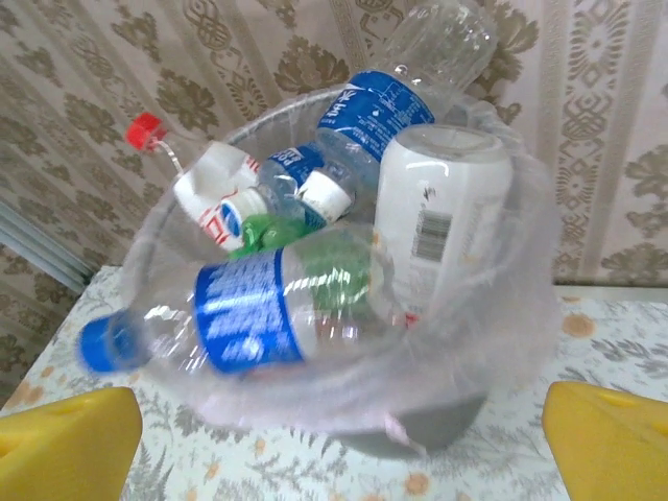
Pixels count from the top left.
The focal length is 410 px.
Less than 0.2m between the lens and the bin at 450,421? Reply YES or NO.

NO

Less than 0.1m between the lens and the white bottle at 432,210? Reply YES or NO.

NO

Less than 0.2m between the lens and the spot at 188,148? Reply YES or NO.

NO

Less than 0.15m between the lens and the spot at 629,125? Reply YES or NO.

NO

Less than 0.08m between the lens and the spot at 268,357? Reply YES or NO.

NO

